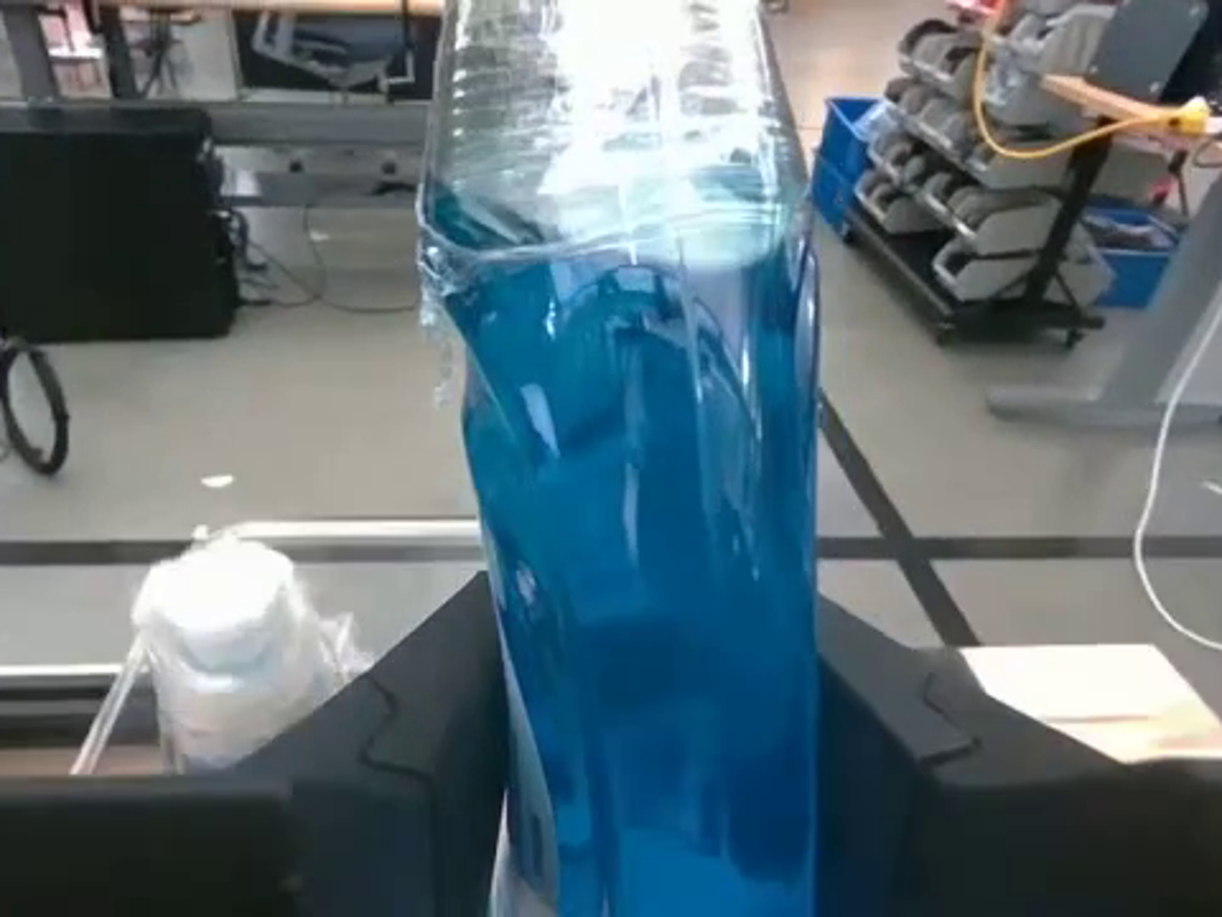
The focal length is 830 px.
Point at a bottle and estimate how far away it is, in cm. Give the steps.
Position in the image: (622, 271)
Edges: (469, 458), (813, 458)
Apparent span = 813 - 469 = 344 px
Physical span: about 3.1 cm
Distance from the camera = focal length * physical span / apparent span = 830 * 3.1 / 344 = 7.5 cm
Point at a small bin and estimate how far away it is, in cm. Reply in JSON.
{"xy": [1136, 266], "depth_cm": 260.9}
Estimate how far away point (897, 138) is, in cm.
280.6
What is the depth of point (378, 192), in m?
2.567
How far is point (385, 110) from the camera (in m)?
2.319
